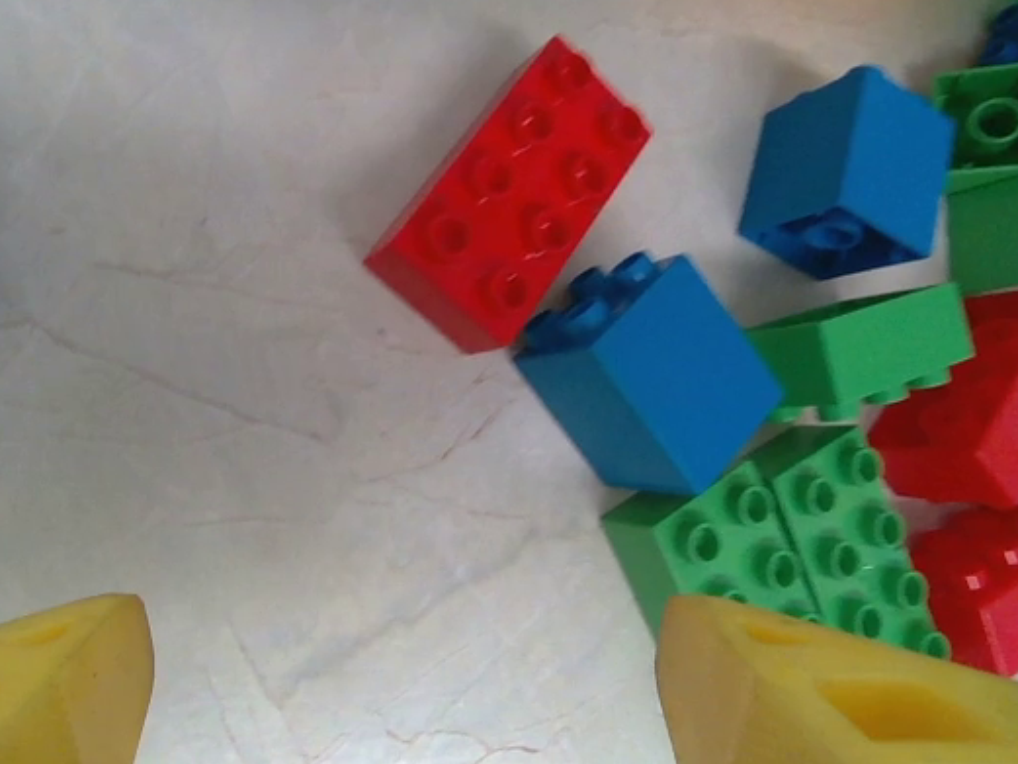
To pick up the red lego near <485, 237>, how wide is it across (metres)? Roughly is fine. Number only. 0.03
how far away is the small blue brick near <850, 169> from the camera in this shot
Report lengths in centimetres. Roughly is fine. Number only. 18
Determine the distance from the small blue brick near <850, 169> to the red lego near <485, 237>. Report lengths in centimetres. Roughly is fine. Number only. 9
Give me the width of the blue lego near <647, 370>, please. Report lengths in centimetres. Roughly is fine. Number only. 4
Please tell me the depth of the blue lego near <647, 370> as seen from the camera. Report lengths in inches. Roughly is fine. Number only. 6
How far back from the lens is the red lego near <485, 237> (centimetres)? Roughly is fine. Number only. 15
